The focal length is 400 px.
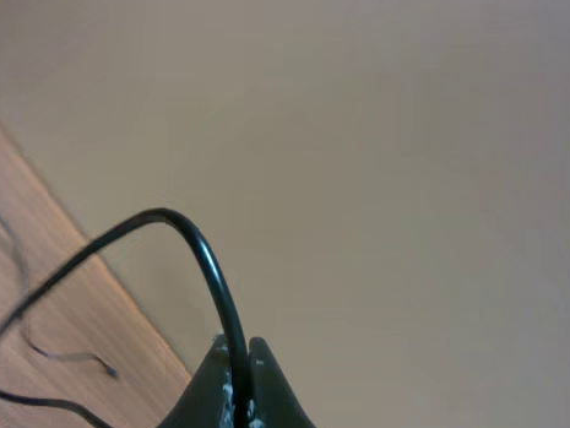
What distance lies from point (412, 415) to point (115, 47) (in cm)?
62.7

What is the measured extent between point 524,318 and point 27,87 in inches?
26.20

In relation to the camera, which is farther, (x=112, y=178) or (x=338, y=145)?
(x=112, y=178)

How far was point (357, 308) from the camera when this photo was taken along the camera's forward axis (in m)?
0.524

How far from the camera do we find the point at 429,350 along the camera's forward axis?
1.734 ft

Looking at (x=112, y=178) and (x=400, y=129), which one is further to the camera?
(x=112, y=178)

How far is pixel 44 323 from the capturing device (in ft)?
1.589

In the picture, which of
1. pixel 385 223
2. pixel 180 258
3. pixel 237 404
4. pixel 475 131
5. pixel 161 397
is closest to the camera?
pixel 237 404

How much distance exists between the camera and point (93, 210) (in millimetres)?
550

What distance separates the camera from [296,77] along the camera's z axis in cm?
40.5

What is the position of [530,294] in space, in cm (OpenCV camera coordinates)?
(26.8, 8.9, 46.3)

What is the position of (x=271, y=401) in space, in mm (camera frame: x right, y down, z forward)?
(-2, 30, 63)

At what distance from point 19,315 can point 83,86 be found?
295 mm

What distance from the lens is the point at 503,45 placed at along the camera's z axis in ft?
1.170

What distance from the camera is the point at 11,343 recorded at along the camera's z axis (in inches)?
17.37

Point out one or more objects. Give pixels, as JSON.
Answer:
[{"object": "black cable", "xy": [201, 259]}]

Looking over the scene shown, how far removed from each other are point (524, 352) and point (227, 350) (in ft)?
1.734

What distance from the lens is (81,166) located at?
0.518 metres
